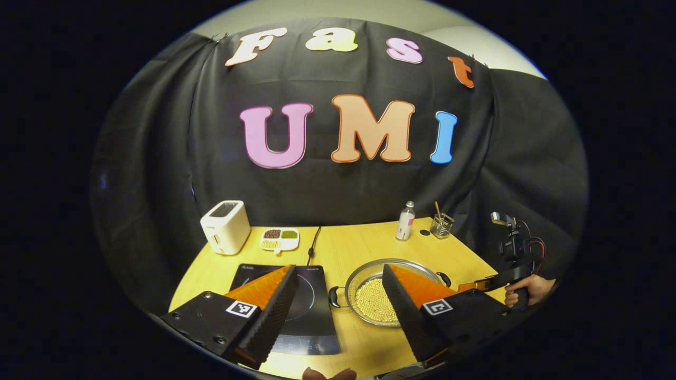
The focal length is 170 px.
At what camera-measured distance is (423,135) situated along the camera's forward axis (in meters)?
0.619

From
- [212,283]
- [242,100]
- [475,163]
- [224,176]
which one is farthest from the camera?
[475,163]

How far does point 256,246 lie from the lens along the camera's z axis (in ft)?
1.864

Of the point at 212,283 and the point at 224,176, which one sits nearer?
the point at 212,283

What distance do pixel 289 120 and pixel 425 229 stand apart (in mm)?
807

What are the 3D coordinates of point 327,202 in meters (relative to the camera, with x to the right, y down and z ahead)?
(-0.048, 0.049, 0.727)

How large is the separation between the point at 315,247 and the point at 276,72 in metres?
0.798

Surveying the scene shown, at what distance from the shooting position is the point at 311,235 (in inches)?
26.53

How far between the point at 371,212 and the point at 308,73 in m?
0.740

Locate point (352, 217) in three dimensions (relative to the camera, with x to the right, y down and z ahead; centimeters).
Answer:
(6.4, 13.2, 78.2)

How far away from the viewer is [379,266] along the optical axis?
41.1cm

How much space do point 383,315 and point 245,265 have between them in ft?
1.323

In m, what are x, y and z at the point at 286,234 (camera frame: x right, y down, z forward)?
(-0.213, 0.193, 0.645)

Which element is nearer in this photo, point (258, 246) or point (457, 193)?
point (258, 246)

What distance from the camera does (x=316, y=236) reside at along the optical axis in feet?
2.186

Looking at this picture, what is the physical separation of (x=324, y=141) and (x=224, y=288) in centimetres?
67.0

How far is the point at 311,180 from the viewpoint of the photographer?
66.6cm

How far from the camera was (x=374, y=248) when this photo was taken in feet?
1.962

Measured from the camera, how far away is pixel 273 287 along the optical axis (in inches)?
3.93

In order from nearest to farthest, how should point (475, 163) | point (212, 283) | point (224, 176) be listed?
point (212, 283) → point (224, 176) → point (475, 163)

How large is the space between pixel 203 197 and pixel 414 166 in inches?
39.74

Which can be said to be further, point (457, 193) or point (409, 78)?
point (457, 193)

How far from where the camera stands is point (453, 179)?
72.3cm
